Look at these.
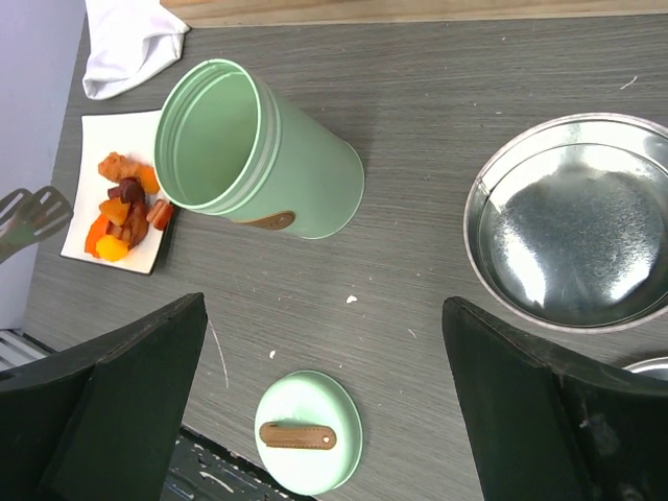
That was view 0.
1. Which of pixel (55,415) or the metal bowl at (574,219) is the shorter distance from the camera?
pixel (55,415)
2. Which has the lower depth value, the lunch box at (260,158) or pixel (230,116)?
lunch box at (260,158)
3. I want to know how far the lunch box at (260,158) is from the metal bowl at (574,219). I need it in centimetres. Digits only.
22.9
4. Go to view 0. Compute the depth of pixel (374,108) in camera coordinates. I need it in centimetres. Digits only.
39.3
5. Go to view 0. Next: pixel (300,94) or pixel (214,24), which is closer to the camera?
pixel (300,94)
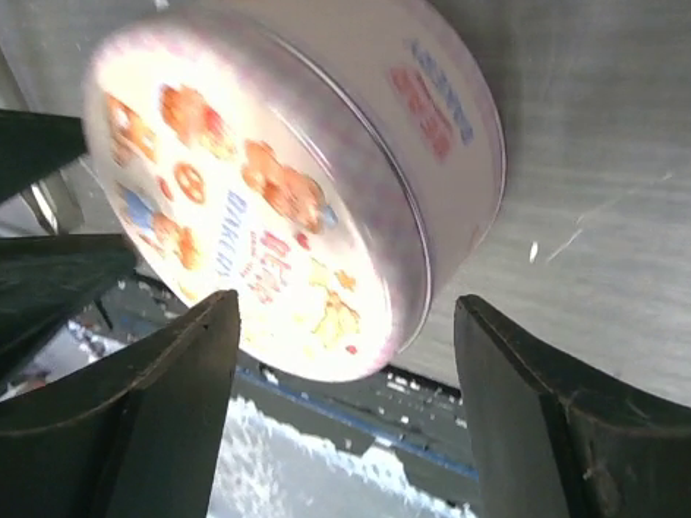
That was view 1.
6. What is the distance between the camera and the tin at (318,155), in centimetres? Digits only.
13.7
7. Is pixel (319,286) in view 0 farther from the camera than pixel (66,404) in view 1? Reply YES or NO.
YES.
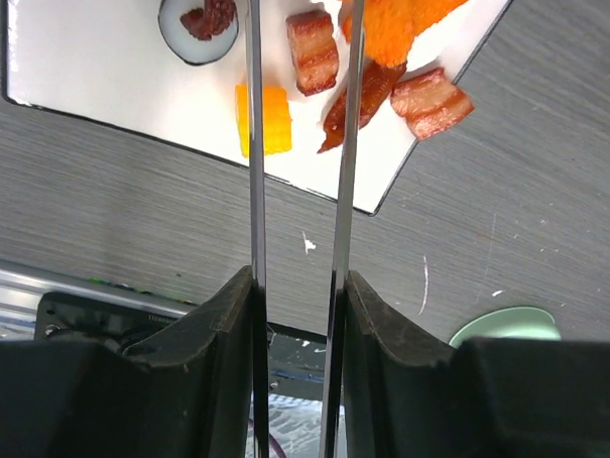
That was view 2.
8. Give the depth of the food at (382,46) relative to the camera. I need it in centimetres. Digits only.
18.2
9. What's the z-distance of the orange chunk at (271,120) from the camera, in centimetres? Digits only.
19.6
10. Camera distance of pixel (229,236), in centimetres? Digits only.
29.1
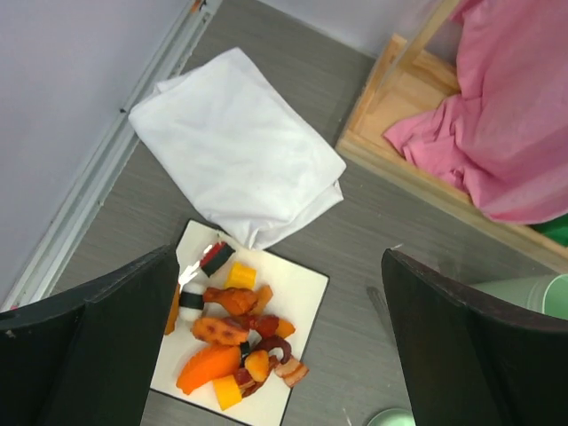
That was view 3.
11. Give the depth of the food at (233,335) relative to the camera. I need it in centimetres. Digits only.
41.7
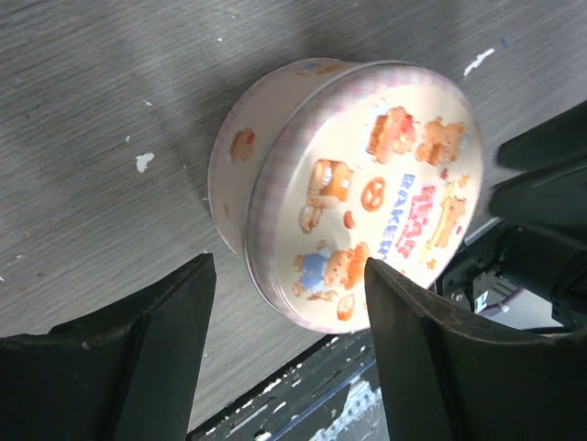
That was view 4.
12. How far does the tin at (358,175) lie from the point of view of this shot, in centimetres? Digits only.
14.9
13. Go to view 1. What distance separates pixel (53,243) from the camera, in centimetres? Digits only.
17.6
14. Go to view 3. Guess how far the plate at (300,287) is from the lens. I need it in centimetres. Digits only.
48.6
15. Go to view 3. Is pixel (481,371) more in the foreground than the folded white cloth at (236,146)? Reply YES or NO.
YES.
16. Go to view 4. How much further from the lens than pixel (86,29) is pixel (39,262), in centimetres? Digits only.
2.6
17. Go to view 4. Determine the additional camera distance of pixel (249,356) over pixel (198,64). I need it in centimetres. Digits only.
9.4
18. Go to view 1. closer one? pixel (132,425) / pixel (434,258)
pixel (132,425)
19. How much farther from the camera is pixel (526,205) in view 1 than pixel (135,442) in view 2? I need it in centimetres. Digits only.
14.8
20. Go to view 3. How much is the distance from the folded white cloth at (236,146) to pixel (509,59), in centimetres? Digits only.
40.2
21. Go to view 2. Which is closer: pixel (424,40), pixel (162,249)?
pixel (424,40)
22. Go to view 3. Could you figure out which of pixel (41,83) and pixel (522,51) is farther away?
pixel (522,51)
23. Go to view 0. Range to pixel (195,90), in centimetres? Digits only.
31.0
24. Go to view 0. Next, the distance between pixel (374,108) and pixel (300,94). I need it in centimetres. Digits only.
9.3
